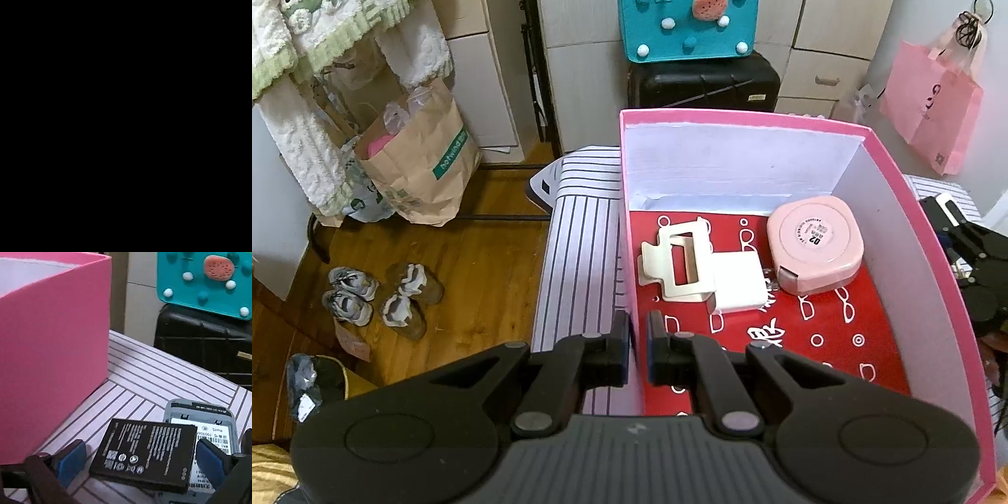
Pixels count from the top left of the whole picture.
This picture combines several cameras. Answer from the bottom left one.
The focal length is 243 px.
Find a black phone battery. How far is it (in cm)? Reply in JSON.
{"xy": [143, 456], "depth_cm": 11.7}
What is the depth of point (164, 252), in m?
0.579
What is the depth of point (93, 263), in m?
0.130
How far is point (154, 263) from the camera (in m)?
0.781
